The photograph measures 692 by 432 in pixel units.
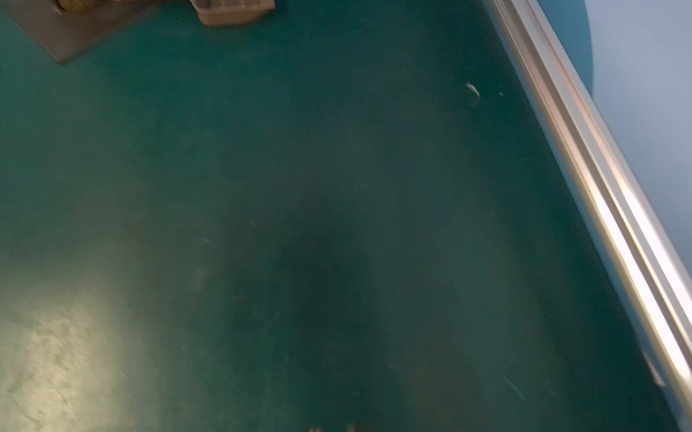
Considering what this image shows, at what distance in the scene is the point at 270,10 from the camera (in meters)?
0.515

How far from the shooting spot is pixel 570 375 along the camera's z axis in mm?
343

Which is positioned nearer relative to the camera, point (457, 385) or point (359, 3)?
point (457, 385)

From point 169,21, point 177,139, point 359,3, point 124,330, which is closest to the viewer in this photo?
point 124,330

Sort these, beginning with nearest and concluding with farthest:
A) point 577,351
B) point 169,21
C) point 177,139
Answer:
point 577,351 < point 177,139 < point 169,21

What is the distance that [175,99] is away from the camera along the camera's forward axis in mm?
432

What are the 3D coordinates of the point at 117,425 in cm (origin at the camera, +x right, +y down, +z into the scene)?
(-18.0, 15.3, 28.0)

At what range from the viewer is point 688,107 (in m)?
0.335

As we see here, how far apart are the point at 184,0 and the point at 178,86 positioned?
0.144 meters

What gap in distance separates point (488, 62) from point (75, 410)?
0.568 meters

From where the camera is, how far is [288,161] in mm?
411

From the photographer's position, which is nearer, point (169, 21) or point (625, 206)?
point (625, 206)

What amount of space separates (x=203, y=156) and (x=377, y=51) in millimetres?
257

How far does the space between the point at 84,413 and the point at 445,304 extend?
1.040 feet

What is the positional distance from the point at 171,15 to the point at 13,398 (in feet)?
1.421

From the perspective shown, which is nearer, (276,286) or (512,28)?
(276,286)

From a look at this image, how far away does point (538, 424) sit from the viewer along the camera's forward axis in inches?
12.59

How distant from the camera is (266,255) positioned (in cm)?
35.9

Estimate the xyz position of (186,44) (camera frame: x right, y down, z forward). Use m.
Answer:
(-0.198, -0.196, 0.473)

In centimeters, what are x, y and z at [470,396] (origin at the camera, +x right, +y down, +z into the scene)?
(10.6, 14.5, 32.3)

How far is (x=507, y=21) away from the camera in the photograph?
0.448 meters

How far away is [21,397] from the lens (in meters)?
0.279

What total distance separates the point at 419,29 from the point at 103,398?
0.532 m
